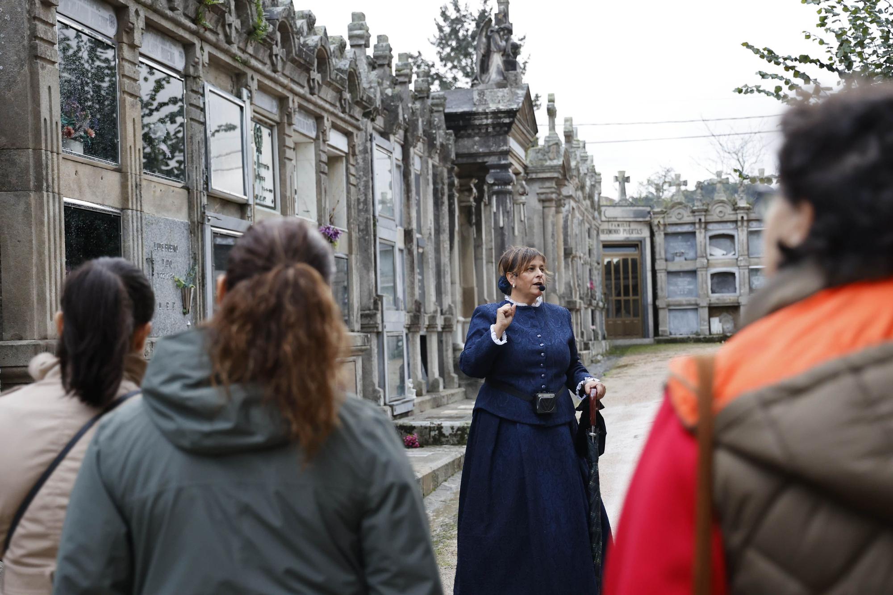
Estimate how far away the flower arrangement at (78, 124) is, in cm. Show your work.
Edge pixels: (75, 99), (75, 141)
True size ≈ 28.3 cm
Size in the image = 141 - 99 = 42 px
Focal length ≈ 990 px
Distance from the camera = focal length × true size / size in the image = 990 × 28.3 / 42 = 667.1 cm
